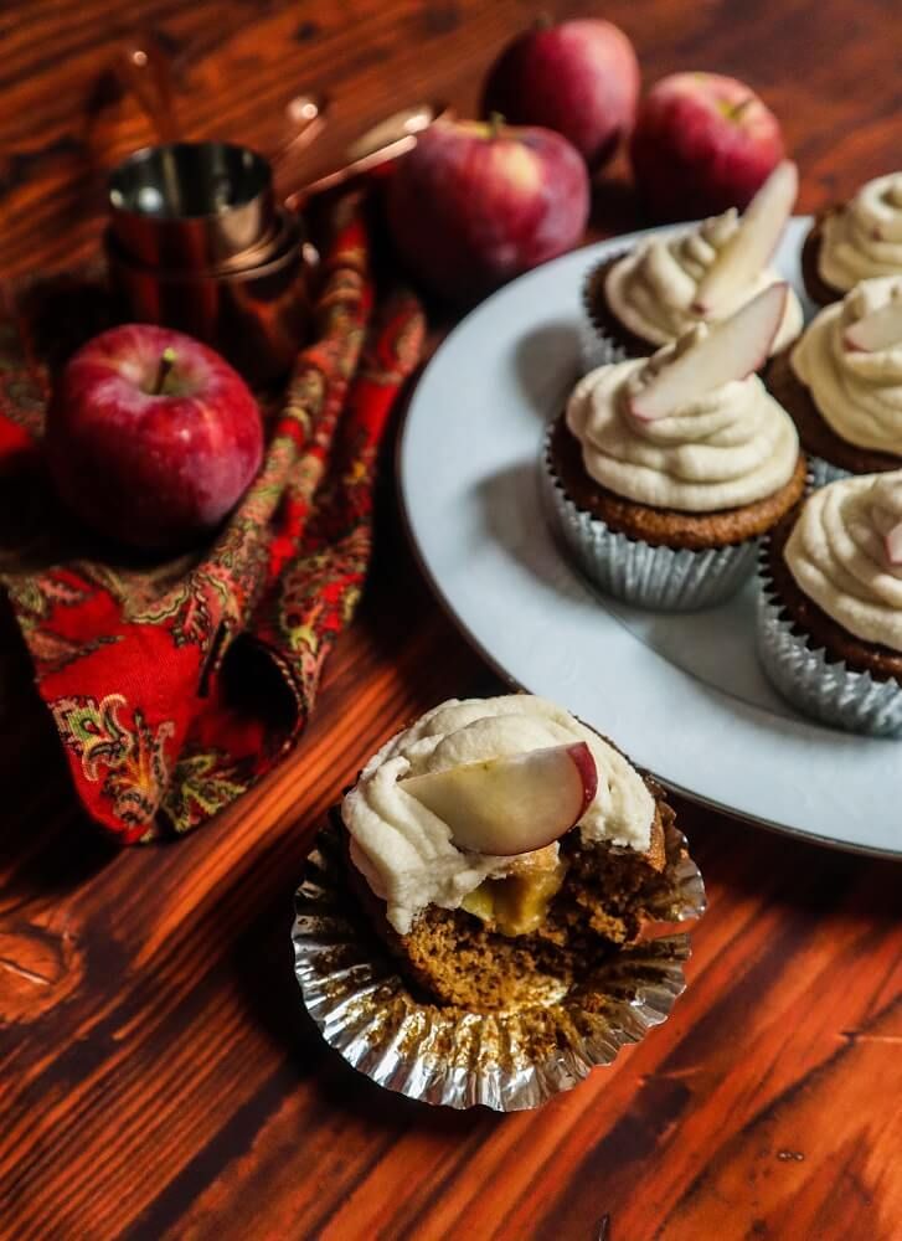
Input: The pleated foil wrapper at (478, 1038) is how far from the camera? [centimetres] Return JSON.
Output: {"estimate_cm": 44.4}
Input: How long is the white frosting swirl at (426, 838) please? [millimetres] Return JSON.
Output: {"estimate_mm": 68}
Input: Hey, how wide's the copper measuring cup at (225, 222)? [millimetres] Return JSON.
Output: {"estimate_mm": 69}
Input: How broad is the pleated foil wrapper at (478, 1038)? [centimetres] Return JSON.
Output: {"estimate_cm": 9.1}
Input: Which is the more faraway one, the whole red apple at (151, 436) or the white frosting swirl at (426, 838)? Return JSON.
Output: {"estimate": "whole red apple"}
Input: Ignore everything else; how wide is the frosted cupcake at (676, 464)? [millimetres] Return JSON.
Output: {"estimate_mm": 71}
